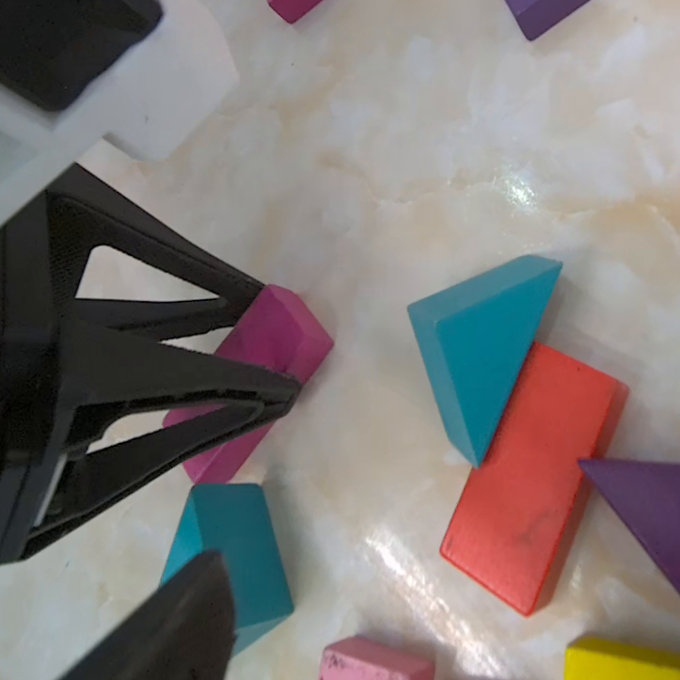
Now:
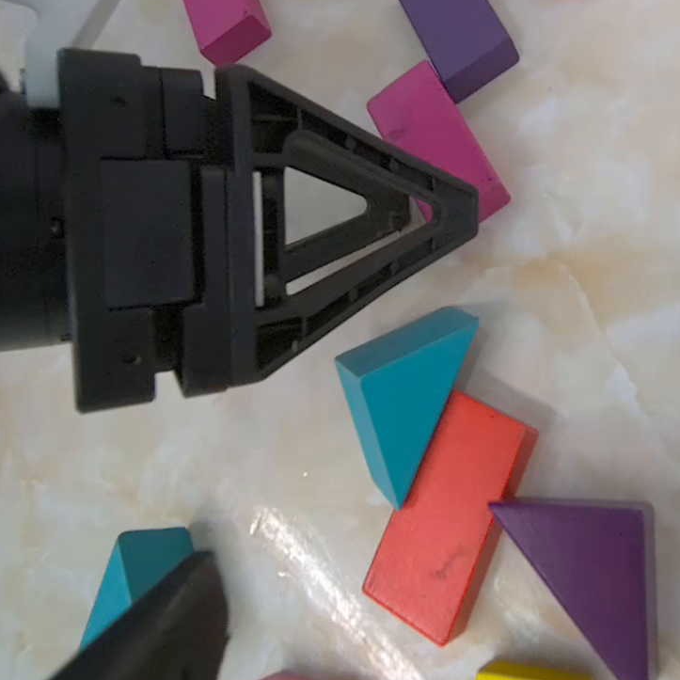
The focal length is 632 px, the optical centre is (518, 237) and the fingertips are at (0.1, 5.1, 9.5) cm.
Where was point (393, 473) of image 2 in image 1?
[471, 430]
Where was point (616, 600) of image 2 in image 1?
out of view
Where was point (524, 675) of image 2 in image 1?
[619, 653]
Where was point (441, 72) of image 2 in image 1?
[514, 9]
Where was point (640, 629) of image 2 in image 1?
out of view
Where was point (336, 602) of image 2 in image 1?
[412, 565]
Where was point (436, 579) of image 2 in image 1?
[520, 544]
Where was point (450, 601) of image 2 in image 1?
[536, 568]
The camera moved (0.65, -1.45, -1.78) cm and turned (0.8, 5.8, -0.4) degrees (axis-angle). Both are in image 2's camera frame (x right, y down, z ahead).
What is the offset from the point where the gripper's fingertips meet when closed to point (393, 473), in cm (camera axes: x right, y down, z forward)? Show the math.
Match in image 1: (471, 430)
Lens distortion: small, but non-square pixels can throw off triangulation
Estimated depth ≈ 18.3 cm
Right of the camera ≈ -3.6 cm
Down from the camera ≈ 6.4 cm
Offset = (right, down, depth) - fingertips = (-3.6, 6.4, 18.3) - (0.1, 5.1, 9.5) = (-3.7, 1.3, 8.8) cm
Is that point where the fingertips would close? no
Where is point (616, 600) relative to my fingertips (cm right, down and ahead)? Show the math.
Match in image 1: out of view, so can't triangulate
Estimated depth ≈ 15.2 cm
Right of the camera ≈ 2.4 cm
Down from the camera ≈ 8.2 cm
Offset = (right, down, depth) - fingertips = (2.4, 8.2, 15.2) - (0.1, 5.1, 9.5) = (2.3, 3.1, 5.7) cm
Is that point where the fingertips would close? no
